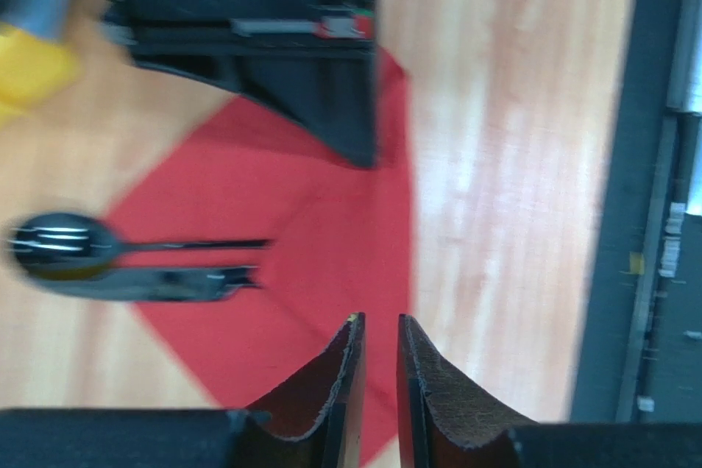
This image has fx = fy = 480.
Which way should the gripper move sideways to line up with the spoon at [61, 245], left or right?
left
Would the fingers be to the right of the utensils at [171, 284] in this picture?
yes
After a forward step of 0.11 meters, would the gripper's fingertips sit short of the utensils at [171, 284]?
no
